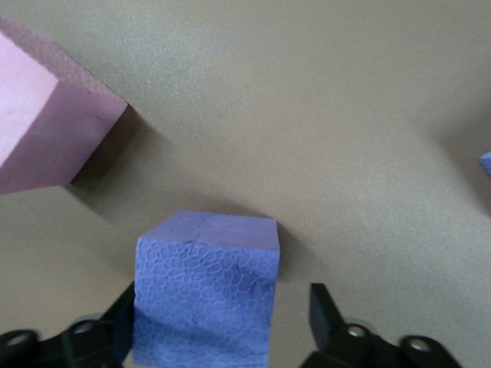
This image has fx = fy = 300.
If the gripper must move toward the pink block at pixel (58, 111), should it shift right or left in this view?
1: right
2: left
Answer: 2: left
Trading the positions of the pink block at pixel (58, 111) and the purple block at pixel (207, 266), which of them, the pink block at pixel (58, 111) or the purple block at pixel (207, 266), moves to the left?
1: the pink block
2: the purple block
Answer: 2: the purple block
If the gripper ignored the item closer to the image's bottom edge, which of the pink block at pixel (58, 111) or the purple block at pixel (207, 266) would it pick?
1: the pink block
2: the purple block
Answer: 1: the pink block
